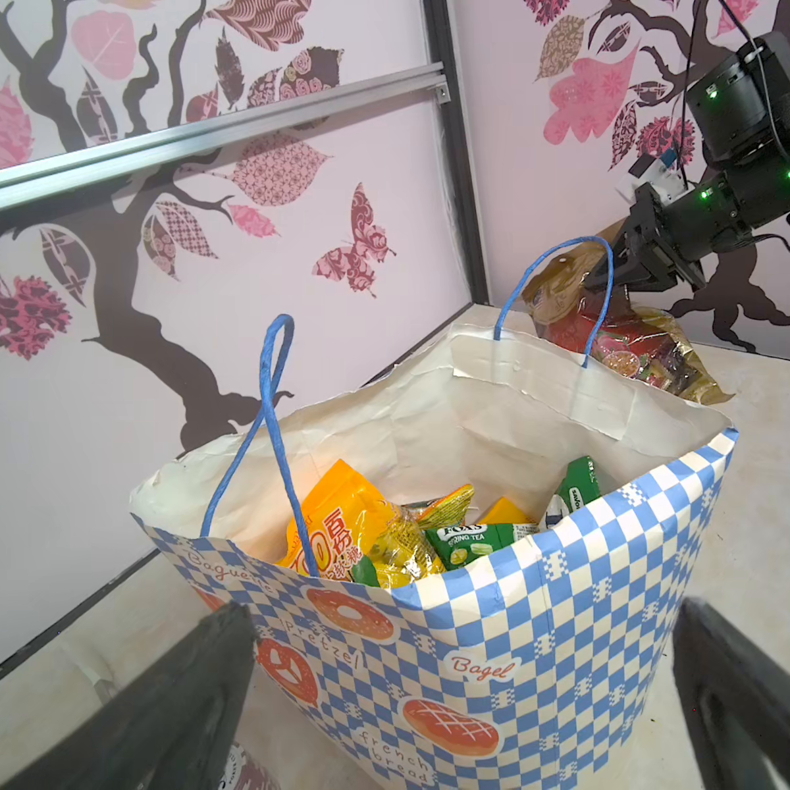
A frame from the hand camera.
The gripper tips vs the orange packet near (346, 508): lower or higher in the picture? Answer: Lower.
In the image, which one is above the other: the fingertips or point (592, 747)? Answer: The fingertips.
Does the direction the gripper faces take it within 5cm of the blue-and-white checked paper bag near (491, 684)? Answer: No.
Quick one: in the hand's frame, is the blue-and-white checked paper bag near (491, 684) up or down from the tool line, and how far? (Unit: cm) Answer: Down 11.8cm.
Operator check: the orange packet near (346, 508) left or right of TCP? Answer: Left.
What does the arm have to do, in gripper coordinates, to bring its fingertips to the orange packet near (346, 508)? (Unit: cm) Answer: Left 8.0cm / down 14.5cm / forward 19.6cm.
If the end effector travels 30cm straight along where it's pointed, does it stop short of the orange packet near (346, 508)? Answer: No.
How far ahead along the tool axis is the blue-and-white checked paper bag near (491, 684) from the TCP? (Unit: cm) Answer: Around 5.9cm.
